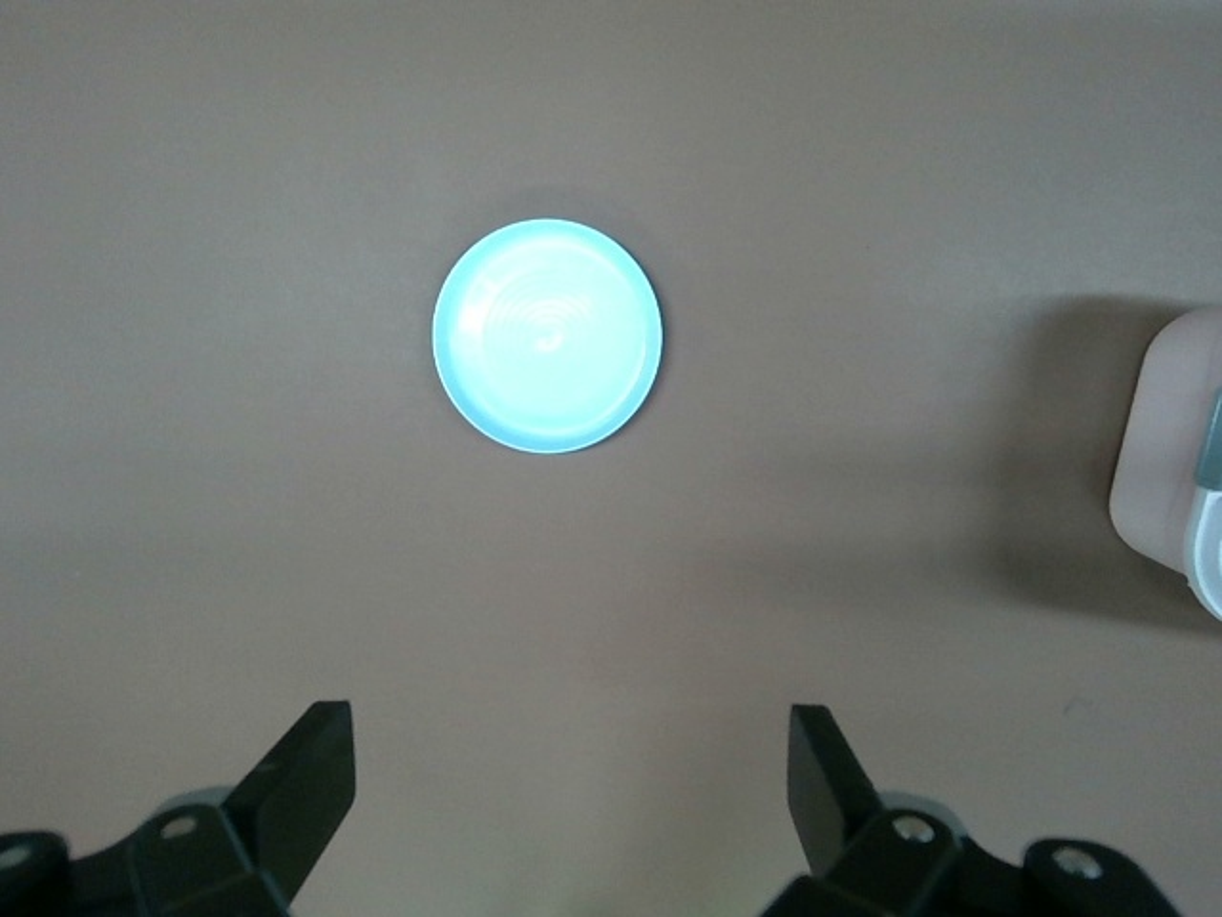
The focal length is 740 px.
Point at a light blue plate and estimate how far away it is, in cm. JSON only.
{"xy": [545, 323], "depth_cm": 60.1}
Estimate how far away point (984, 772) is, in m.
0.636
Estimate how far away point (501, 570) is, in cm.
63.9
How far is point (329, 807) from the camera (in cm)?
14.1
